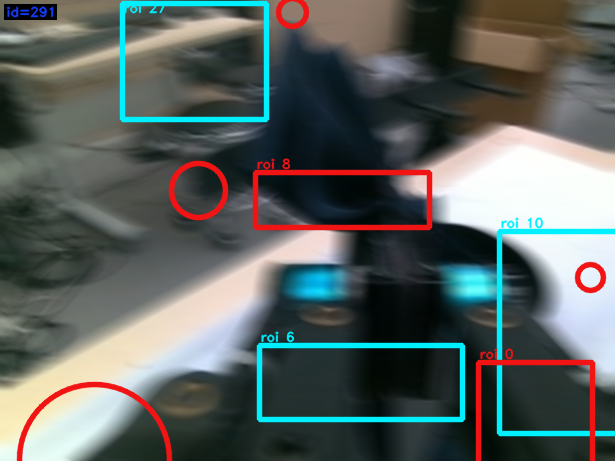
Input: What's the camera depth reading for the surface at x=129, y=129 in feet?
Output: roughly 8.0 feet
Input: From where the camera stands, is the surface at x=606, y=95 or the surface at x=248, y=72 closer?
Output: the surface at x=248, y=72
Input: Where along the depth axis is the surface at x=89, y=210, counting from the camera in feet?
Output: roughly 5.4 feet
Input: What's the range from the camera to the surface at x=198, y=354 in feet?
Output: roughly 1.1 feet
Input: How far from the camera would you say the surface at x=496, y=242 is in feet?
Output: roughly 1.3 feet
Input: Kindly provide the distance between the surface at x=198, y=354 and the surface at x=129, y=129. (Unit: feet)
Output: roughly 7.8 feet
